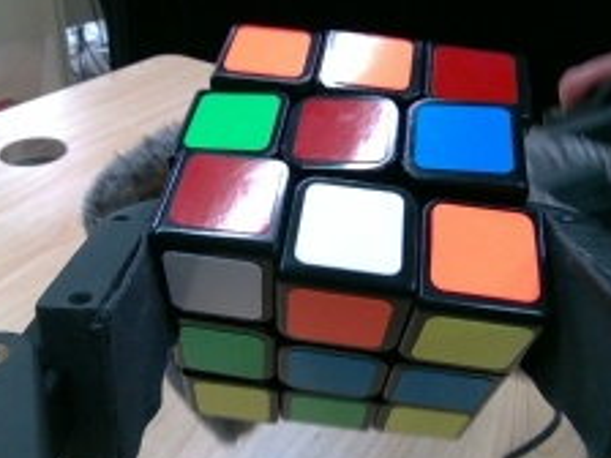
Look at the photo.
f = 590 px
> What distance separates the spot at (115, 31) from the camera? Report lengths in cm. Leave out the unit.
146.1
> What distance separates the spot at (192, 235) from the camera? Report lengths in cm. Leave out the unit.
8.9
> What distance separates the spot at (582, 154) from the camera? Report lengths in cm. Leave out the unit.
15.5
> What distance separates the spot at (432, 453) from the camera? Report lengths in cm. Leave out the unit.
24.4
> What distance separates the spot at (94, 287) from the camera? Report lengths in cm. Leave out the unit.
7.6
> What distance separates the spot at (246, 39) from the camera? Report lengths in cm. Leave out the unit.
12.6
